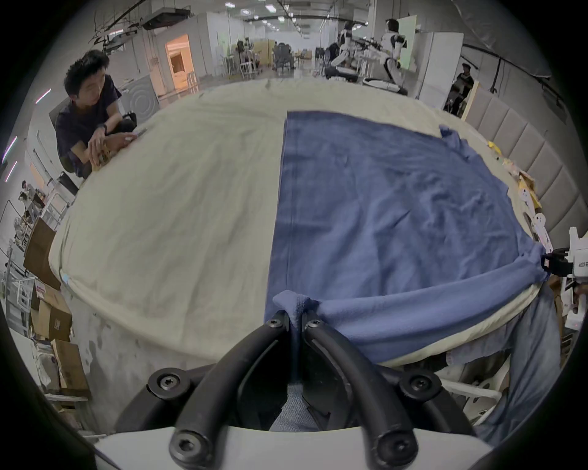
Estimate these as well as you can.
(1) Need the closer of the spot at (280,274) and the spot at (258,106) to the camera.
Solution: spot at (280,274)
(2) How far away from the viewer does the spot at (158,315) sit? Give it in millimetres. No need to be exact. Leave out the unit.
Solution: 128
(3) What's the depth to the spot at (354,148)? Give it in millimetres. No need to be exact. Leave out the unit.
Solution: 258
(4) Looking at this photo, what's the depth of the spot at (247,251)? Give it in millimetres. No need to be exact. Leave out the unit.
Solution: 167
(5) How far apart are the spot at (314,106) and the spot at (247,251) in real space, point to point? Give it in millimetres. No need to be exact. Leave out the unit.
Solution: 434
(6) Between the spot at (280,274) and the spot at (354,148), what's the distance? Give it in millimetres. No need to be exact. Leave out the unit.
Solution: 237
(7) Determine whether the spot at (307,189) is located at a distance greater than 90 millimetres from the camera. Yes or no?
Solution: Yes.
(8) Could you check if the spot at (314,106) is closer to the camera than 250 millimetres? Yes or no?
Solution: No.
